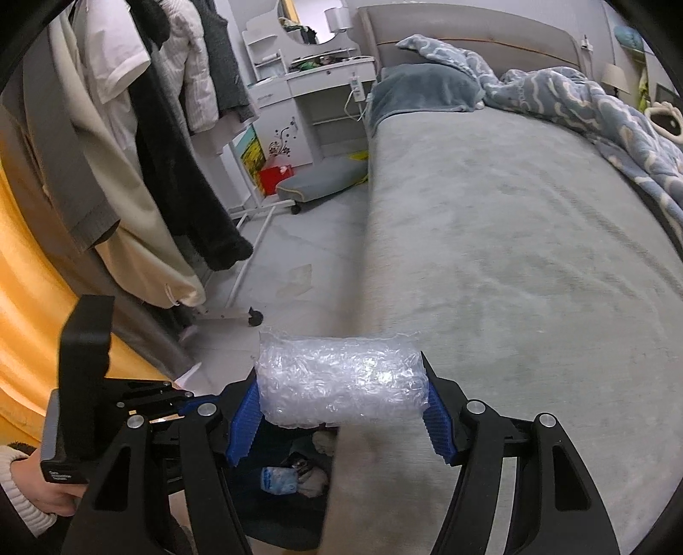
The spot at pixel (276, 125) — depth? Maybe 130.7 cm.
For this image, determine the depth of the spot at pixel (474, 305). 18.0 cm, roughly.
Is the spot at pixel (271, 409) farther from the camera than the spot at pixel (499, 270)? Yes or no? no
